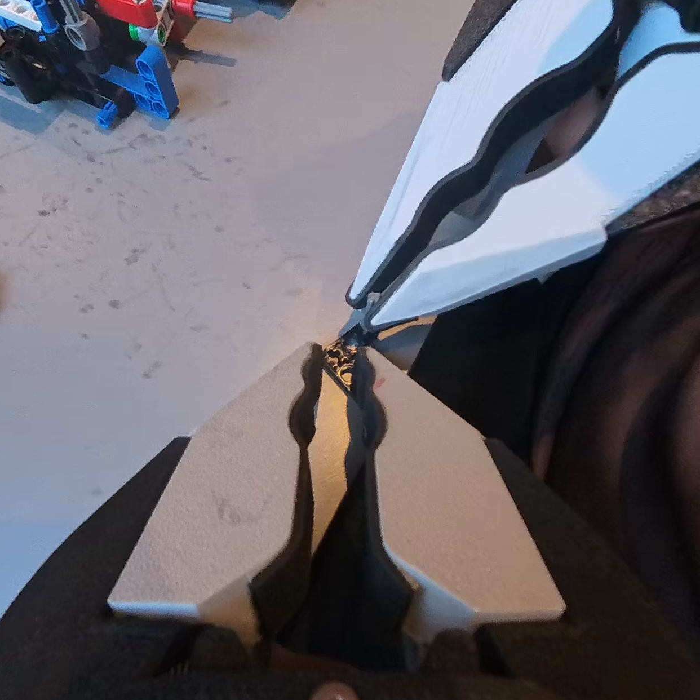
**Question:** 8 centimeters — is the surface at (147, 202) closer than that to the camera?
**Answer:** no

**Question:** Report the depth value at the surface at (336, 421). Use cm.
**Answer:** approx. 14.7 centimeters

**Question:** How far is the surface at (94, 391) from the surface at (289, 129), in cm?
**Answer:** approx. 12.6 centimeters

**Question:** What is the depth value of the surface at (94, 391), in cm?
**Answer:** approx. 14.6 centimeters

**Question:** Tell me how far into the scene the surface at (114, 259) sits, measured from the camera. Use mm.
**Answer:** approx. 165 millimeters

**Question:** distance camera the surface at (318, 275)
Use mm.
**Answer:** approx. 167 millimeters

